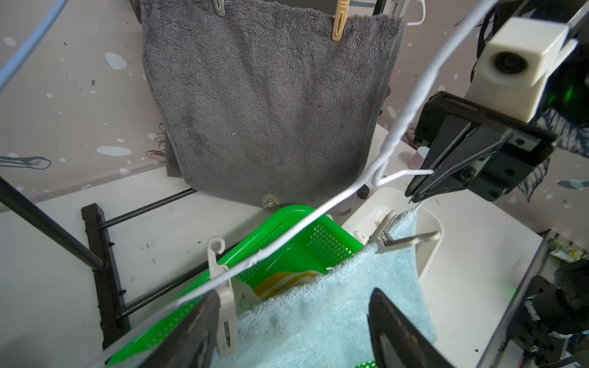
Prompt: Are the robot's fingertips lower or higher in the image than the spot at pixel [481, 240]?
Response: In the image, the robot's fingertips appear lower than the spot at pixel [481, 240].

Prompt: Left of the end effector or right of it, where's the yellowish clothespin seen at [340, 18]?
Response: Looks like right.

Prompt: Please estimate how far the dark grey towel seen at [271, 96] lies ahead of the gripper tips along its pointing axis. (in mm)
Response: 302 millimeters from the fingertips.

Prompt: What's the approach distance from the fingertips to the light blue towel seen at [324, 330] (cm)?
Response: Roughly 6.4 centimeters.

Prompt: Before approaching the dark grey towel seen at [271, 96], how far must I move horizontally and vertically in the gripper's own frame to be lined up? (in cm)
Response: The in-plane displacement from the gripper axis to the dark grey towel seen at [271, 96] amounts to 3.7 centimeters to the left and 4.9 centimeters up.

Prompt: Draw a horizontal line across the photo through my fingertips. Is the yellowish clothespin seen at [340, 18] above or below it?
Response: The yellowish clothespin seen at [340, 18] appears above the fingertips in the photo.

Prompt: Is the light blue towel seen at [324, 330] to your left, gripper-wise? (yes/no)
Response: no

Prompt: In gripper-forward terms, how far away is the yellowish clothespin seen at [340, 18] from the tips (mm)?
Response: Approximately 261 millimeters.

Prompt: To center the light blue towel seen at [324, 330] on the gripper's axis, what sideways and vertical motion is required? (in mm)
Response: Move the gripper 32 millimeters to the right and 141 millimeters down.

